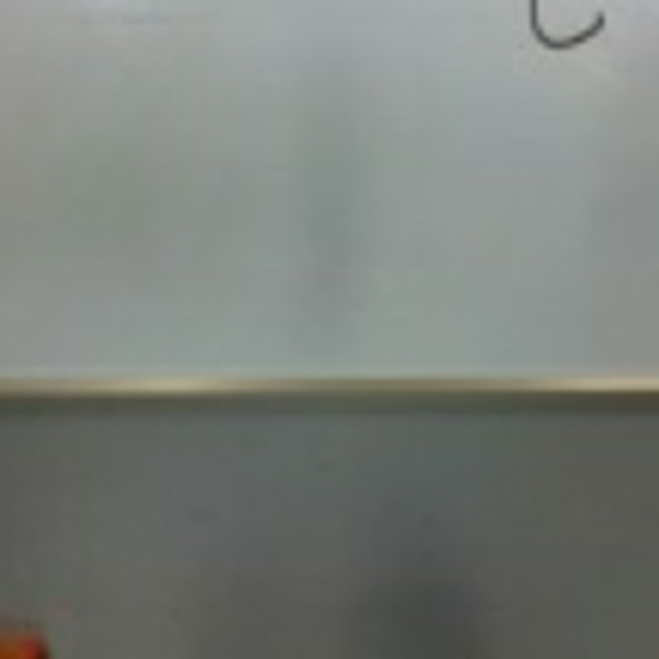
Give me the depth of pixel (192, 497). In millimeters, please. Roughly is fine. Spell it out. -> three hundred fifty-one millimetres
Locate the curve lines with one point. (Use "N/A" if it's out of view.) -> (558, 45)
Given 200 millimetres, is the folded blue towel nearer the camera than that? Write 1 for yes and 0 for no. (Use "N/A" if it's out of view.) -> N/A
